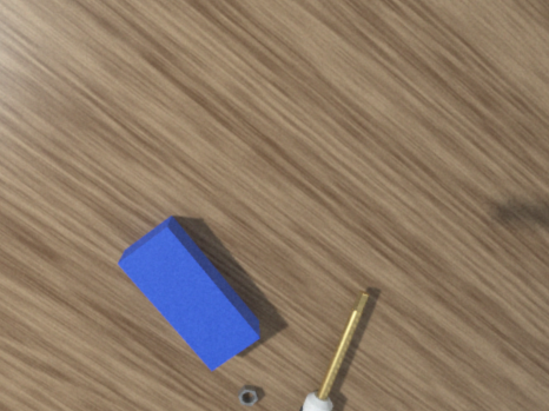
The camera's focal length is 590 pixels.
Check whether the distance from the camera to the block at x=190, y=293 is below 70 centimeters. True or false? true
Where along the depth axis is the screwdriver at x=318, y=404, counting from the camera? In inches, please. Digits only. 12.4
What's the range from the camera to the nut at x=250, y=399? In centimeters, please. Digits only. 32.6
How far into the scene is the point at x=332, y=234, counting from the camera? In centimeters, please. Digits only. 30.4
